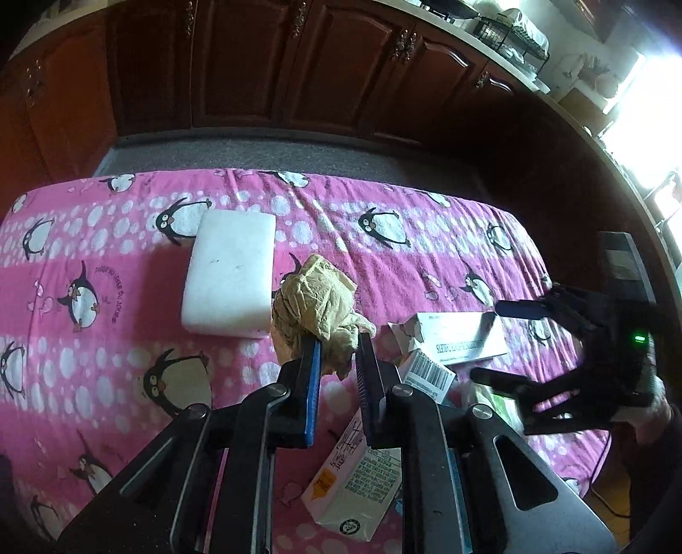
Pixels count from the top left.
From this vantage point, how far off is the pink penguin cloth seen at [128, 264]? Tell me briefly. It's about 16.3 centimetres away.
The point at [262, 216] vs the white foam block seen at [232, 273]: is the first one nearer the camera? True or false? False
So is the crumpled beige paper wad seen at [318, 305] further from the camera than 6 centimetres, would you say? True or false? True
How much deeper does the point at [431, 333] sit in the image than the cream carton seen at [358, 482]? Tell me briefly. 8.4 centimetres farther.
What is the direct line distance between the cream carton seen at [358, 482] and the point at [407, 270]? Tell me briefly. Approximately 18.5 centimetres.
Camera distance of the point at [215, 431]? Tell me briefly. Its depth is about 6.2 centimetres.
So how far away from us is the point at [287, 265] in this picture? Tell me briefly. Close to 20.8 centimetres.
